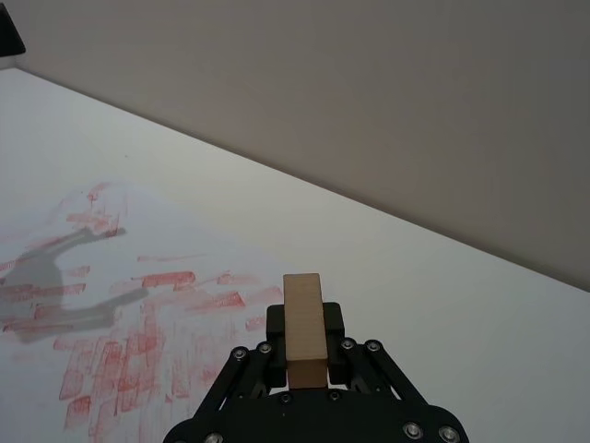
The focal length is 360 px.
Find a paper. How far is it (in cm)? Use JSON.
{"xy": [130, 305], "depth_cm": 27.7}
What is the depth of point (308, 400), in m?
0.11
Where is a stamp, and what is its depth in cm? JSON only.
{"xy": [303, 327], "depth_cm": 14.9}
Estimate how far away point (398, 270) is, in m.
0.32
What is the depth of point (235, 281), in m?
0.30
